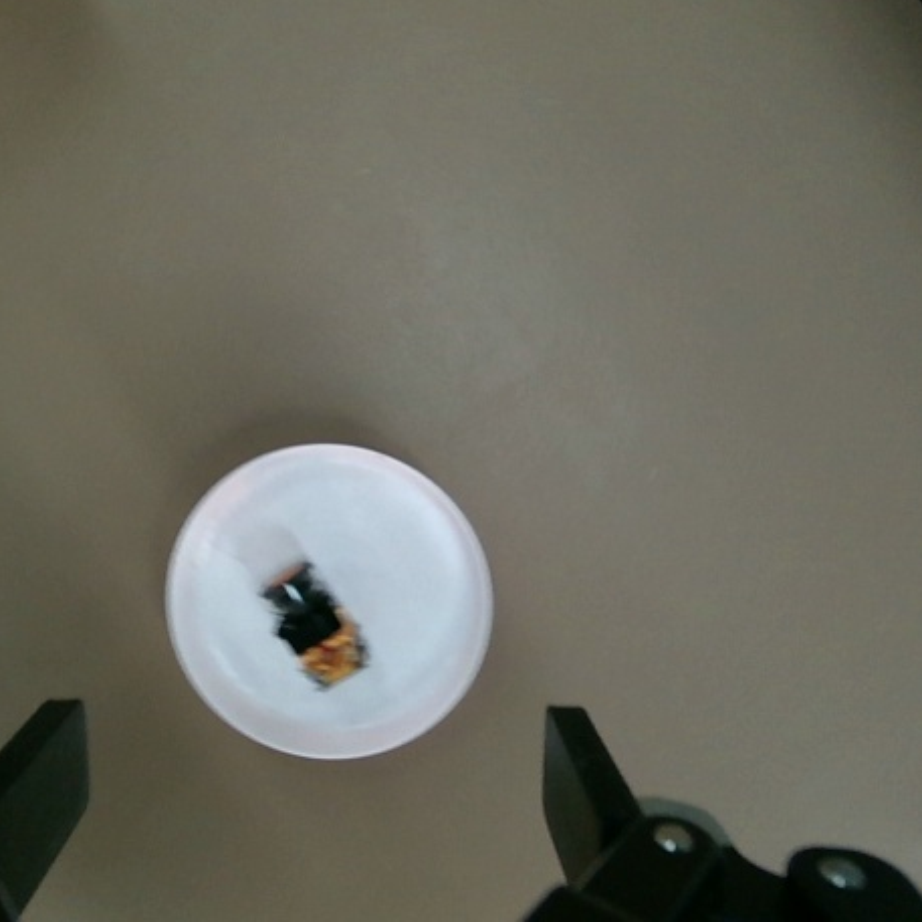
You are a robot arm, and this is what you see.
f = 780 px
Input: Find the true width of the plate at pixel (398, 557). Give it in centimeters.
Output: about 18.5 centimeters
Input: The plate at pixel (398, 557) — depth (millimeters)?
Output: about 449 millimeters
